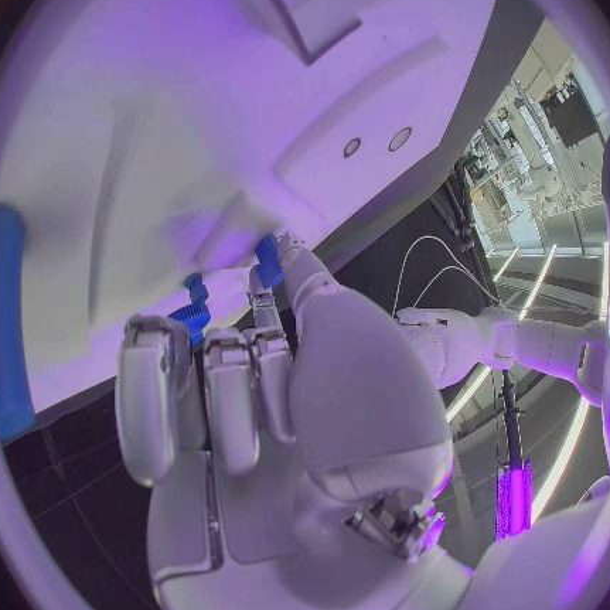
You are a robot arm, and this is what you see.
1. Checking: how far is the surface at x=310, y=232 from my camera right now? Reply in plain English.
The range from the camera to the surface at x=310, y=232 is 0.185 m.
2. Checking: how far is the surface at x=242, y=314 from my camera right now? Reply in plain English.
The range from the camera to the surface at x=242, y=314 is 0.318 m.
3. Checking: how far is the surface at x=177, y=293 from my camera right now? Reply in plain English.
The range from the camera to the surface at x=177, y=293 is 0.125 m.
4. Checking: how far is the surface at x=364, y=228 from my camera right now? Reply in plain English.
The range from the camera to the surface at x=364, y=228 is 0.340 m.
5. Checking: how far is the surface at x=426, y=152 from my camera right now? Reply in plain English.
The range from the camera to the surface at x=426, y=152 is 0.168 m.
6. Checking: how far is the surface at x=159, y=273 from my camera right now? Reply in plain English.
The range from the camera to the surface at x=159, y=273 is 0.092 m.
